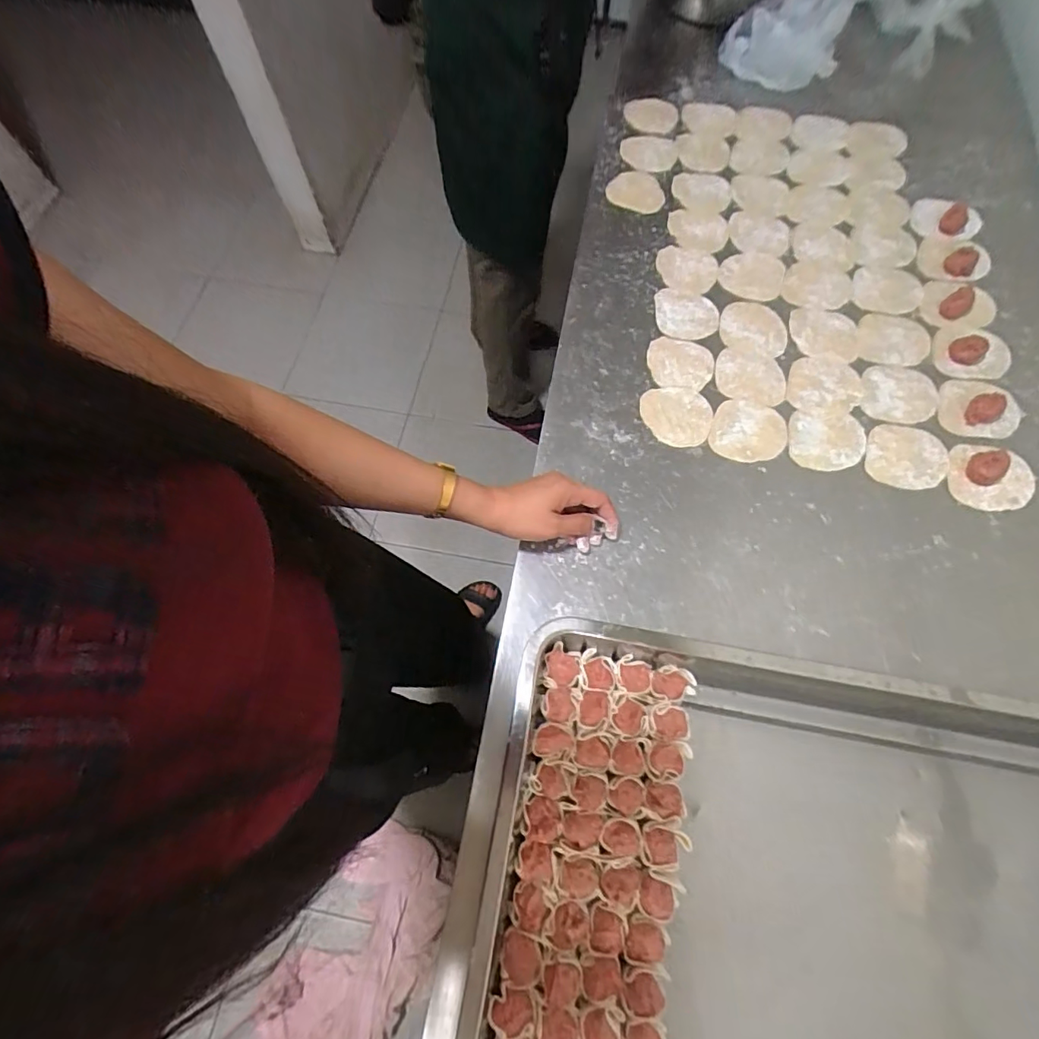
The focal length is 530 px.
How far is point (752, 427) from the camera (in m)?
0.570
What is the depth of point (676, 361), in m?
0.607
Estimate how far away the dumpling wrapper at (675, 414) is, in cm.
58.1
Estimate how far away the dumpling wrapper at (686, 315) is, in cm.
64.3
